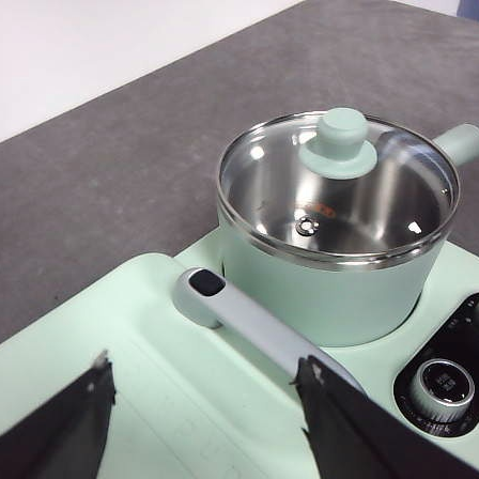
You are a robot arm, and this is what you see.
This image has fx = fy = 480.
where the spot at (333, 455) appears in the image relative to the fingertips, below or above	below
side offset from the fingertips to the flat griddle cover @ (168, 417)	left 2 centimetres
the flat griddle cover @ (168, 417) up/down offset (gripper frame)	down 11 centimetres
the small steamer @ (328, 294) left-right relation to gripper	right
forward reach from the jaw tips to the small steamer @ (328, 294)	16 centimetres
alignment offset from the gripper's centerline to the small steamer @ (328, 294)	right 7 centimetres, down 5 centimetres
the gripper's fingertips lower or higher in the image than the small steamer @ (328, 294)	lower
